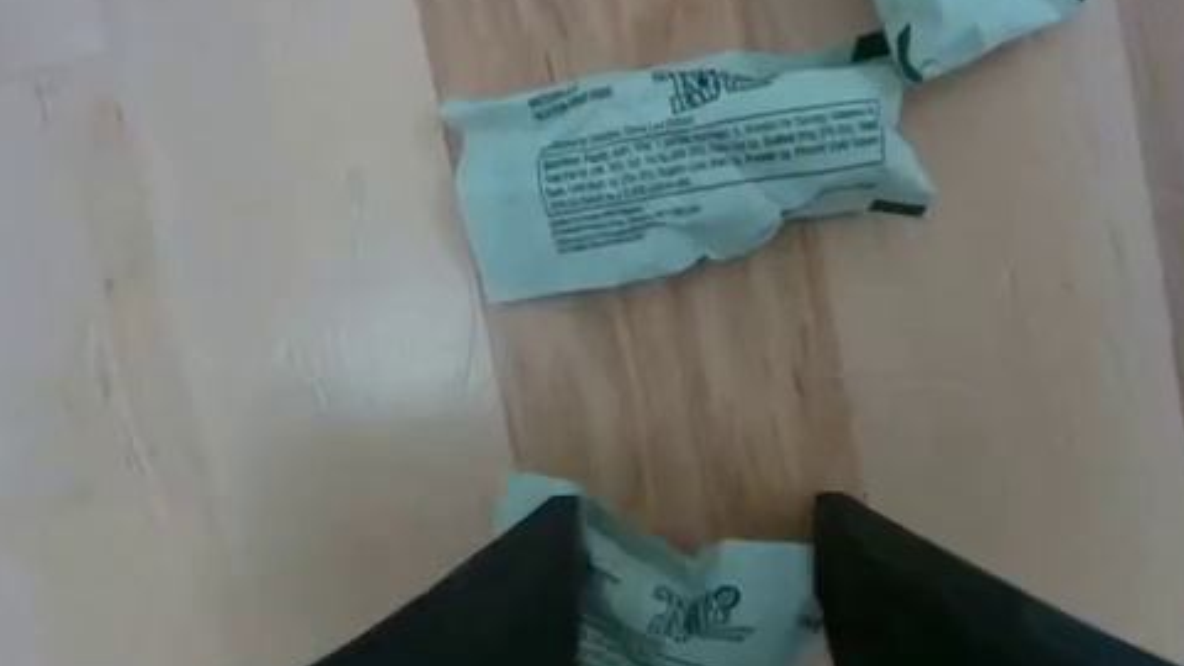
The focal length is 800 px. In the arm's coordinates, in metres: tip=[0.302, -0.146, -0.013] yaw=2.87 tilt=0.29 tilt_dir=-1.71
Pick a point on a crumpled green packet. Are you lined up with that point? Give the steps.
Crumpled green packet: pixel (672, 642)
Spot straight below the gripper: (705, 535)
Error right in the image: about -0.005 m
Error up in the image: about -0.013 m
Image right, in the arm's axes = (cos(yaw), sin(yaw)) = (cos(2.87), sin(2.87)) = (-0.963, 0.268)
Image up, in the arm's axes = (-sin(yaw), cos(yaw)) = (-0.268, -0.963)
Move = error right * image right + error up * image up = -0.005 * (-0.963, 0.268) + (-0.013) * (-0.268, -0.963) = (0.008, 0.011) m
New position = tip + move = (0.302, -0.146) + (0.008, 0.011) = (0.310, -0.135) m
Length of the move = sqrt(0.008^2 + 0.011^2) = 0.014 m
Lined up (within 0.02 m)? 0.014 < 0.02, so yes
